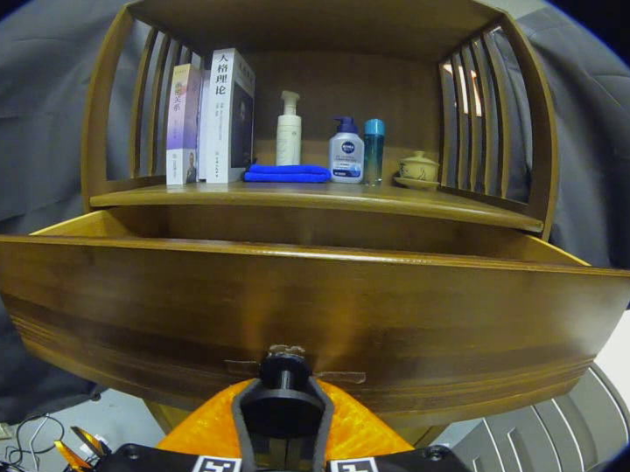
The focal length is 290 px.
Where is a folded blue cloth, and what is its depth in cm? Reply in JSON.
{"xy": [286, 173], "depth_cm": 41.8}
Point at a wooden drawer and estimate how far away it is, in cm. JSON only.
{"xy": [301, 311], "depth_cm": 12.1}
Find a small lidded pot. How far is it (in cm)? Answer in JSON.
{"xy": [418, 168], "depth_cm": 44.5}
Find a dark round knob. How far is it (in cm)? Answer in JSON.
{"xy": [284, 401], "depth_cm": 10.3}
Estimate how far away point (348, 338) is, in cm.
12.4
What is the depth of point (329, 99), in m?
0.50
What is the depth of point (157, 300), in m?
0.13
